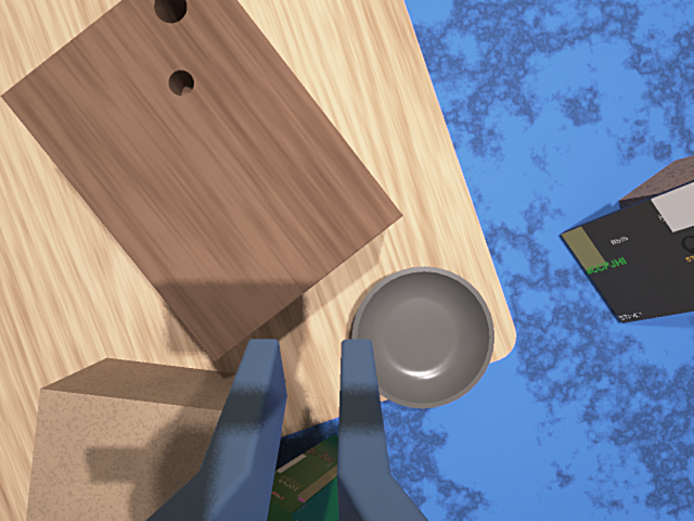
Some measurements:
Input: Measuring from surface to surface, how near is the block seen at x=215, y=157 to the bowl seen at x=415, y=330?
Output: 2.2 centimetres
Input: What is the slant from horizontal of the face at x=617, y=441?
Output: 0 deg
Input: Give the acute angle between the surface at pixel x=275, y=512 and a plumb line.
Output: 58 deg
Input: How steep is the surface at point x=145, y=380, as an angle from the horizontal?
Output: 90 deg
